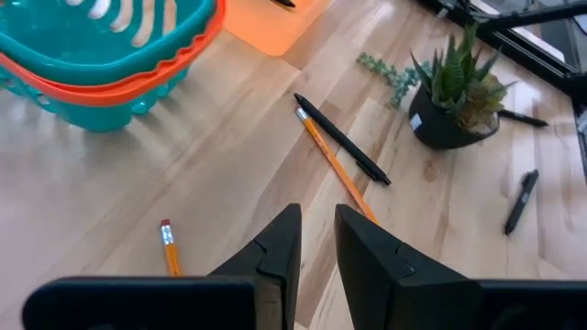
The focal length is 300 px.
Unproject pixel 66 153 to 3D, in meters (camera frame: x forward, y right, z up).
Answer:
(0.238, -0.185, 0.011)

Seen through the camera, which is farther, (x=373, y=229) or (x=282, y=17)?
(x=282, y=17)

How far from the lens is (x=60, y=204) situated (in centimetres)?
21.8

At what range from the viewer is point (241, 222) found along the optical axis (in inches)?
10.08

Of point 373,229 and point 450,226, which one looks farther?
point 450,226

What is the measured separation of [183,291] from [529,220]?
0.47 metres

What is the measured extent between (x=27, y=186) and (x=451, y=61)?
389 millimetres

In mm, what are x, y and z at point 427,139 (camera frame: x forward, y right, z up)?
(370, 165, 35)

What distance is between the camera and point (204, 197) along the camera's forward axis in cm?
25.7

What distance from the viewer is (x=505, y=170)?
414 millimetres

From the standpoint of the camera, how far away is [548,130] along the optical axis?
50.9 cm

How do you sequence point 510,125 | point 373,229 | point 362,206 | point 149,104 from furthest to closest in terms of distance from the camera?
1. point 510,125
2. point 362,206
3. point 149,104
4. point 373,229

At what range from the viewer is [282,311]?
0.06 metres

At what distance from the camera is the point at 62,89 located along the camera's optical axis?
168mm

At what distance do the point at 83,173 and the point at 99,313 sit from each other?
24.6 centimetres

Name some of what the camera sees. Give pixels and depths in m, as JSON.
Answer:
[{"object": "teal basket", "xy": [101, 55], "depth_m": 0.305}]

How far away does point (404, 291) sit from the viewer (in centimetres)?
5.2

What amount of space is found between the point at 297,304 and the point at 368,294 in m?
0.19
